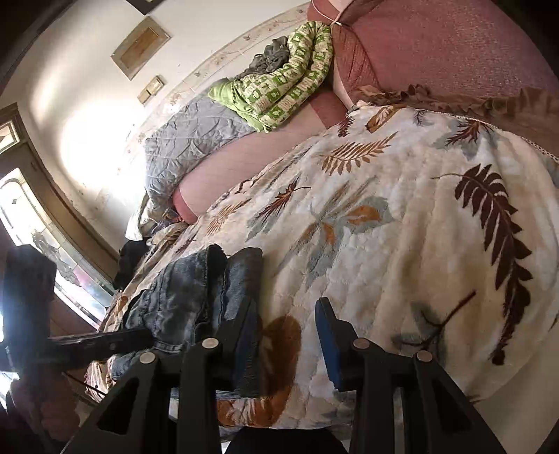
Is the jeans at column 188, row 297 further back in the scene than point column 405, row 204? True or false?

true

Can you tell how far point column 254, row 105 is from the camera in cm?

roughly 53.1cm

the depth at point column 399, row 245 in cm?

roughly 16.1cm

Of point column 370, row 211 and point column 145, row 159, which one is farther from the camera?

point column 145, row 159

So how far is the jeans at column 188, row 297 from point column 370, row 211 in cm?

roughly 22.5cm

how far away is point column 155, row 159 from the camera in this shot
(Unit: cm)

roughly 77.5cm

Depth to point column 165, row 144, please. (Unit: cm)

roughly 76.4cm

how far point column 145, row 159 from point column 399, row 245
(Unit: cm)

roughly 109.5cm

